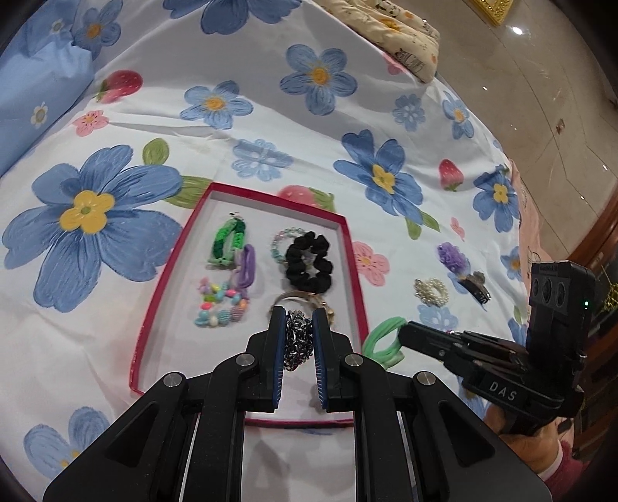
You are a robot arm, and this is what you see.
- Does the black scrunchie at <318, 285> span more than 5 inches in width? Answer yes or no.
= no
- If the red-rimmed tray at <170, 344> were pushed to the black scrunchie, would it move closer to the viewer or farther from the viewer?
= farther
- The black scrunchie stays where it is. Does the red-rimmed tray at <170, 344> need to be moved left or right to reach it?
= right
